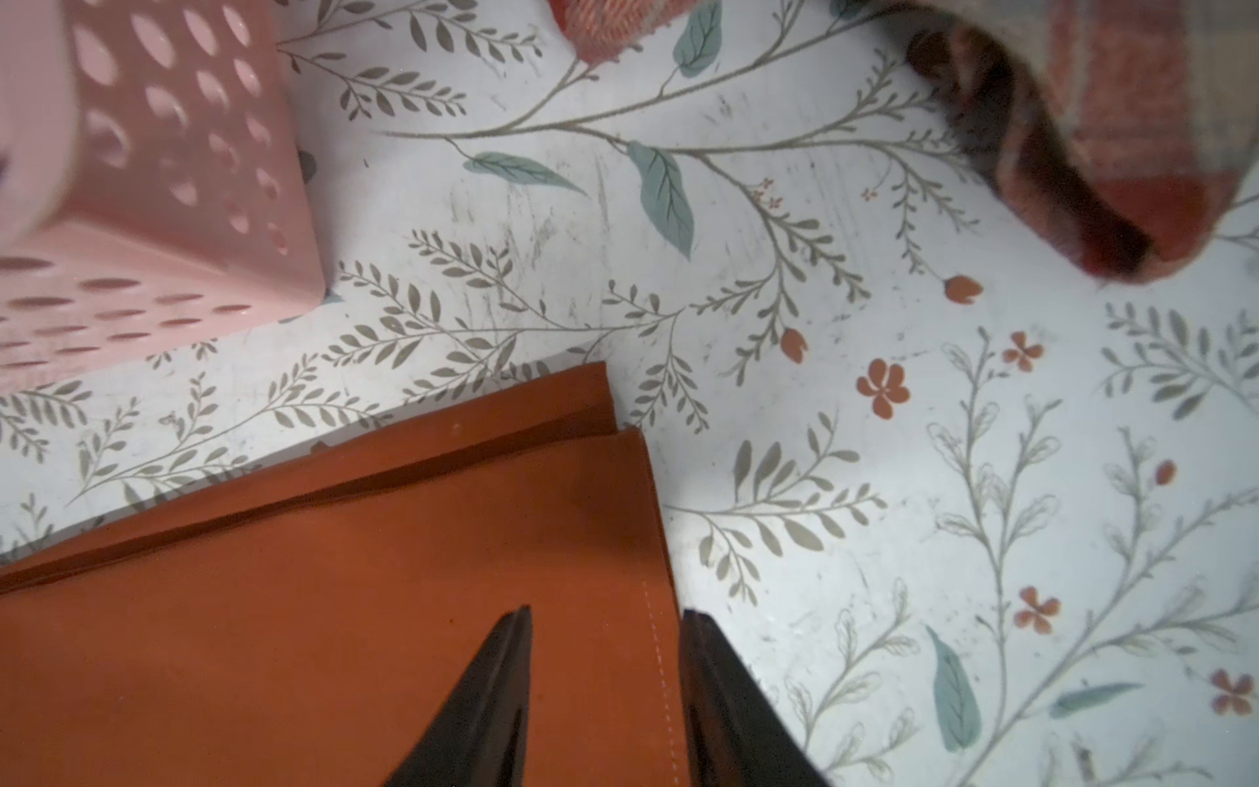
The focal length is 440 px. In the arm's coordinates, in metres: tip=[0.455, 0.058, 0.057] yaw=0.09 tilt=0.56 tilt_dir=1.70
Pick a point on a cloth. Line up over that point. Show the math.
Cloth: pixel (341, 612)
Where the gripper would land: (618, 568)
Offset right in the picture ≈ -0.091 m
Offset up in the picture ≈ -0.015 m
Picture right, in the arm's axes = (cos(yaw), sin(yaw)) = (cos(0.09), sin(0.09)) = (0.996, 0.090)
Picture up, in the arm's axes = (-sin(yaw), cos(yaw)) = (-0.090, 0.996)
Move = offset right × picture right + offset up × picture up = -0.091 × (0.996, 0.090) + (-0.015) × (-0.090, 0.996) = (-0.089, -0.023) m
New position = tip + move = (0.455, 0.058) + (-0.089, -0.023) = (0.366, 0.035) m
Length of the move = √((-0.089)² + (-0.023)²) = 0.092 m
Lined up already (within 0.02 m)? 0.092 ≥ 0.02, so no
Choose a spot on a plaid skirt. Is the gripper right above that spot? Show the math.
Plaid skirt: pixel (1123, 102)
Where the gripper would land: (618, 568)
Offset right in the picture ≈ 0.131 m
Offset up in the picture ≈ 0.123 m
Picture right, in the arm's axes = (cos(yaw), sin(yaw)) = (cos(0.09), sin(0.09)) = (0.996, 0.090)
Picture up, in the arm's axes = (-sin(yaw), cos(yaw)) = (-0.090, 0.996)
Move = offset right × picture right + offset up × picture up = 0.131 × (0.996, 0.090) + 0.123 × (-0.090, 0.996) = (0.119, 0.134) m
New position = tip + move = (0.455, 0.058) + (0.119, 0.134) = (0.574, 0.192) m
Length of the move = √(0.119² + 0.134²) = 0.179 m
Lined up (within 0.02 m)? 0.179 ≥ 0.02, so no
